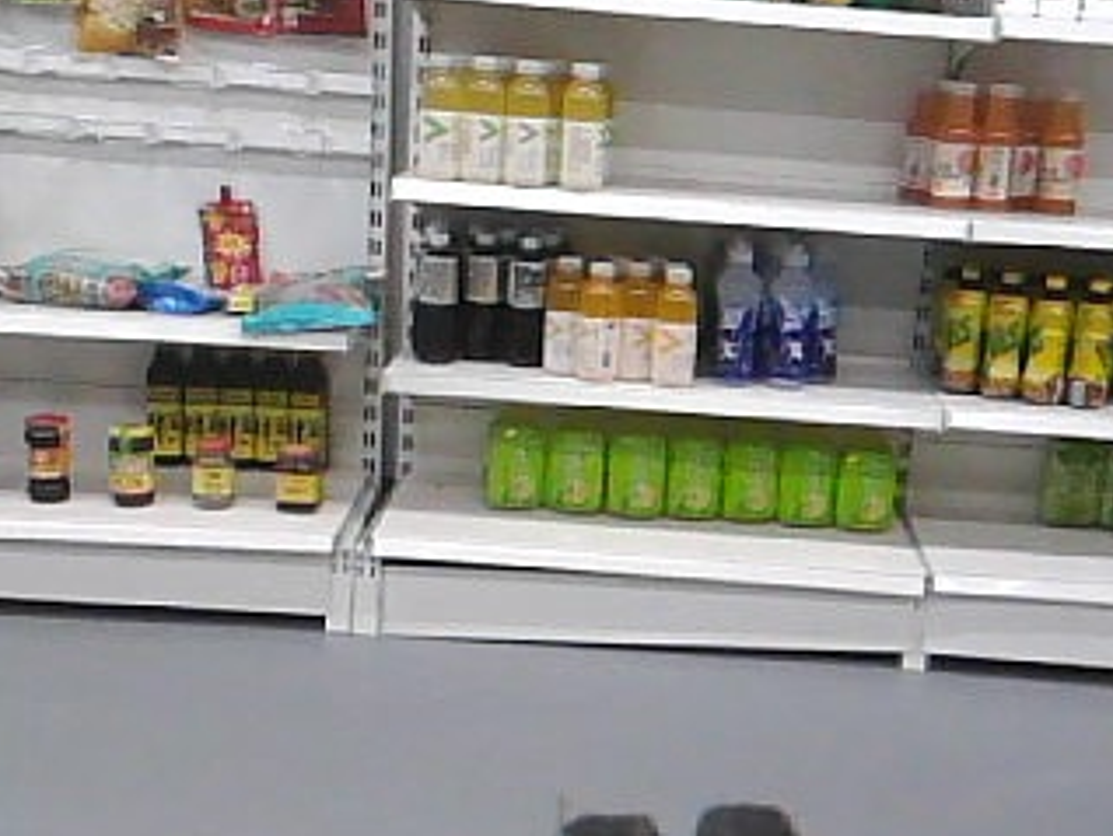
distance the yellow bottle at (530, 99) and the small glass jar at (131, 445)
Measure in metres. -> ~0.827 meters
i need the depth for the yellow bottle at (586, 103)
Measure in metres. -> 2.568 meters.
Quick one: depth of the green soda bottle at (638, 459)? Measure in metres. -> Looks like 2.816 meters.
